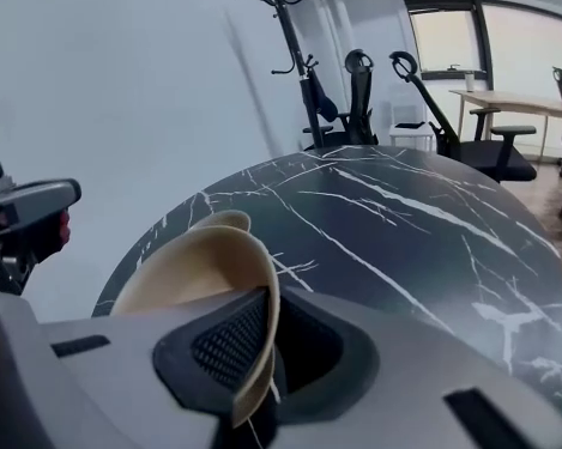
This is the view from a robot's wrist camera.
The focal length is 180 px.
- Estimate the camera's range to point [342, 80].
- 144.3 centimeters
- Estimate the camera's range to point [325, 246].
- 24.3 centimeters
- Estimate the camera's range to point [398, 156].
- 38.6 centimeters
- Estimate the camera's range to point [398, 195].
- 27.8 centimeters
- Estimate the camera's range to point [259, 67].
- 88.2 centimeters
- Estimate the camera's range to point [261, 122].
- 98.8 centimeters
